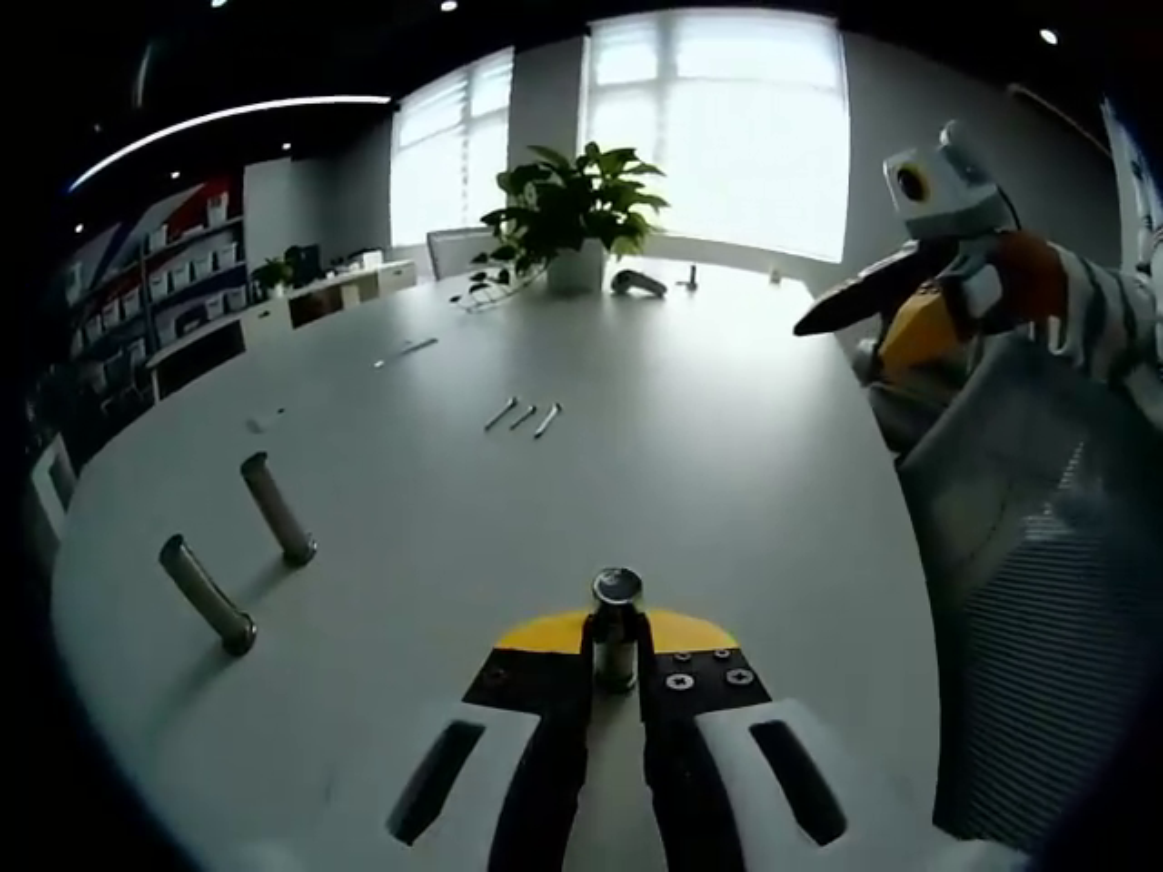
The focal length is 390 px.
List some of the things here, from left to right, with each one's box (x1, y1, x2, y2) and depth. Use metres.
1. white cabinet: [378, 260, 418, 294], 2.562 m
2. gray chair: [427, 227, 496, 280], 1.425 m
3. green potted plant: [471, 144, 669, 292], 0.695 m

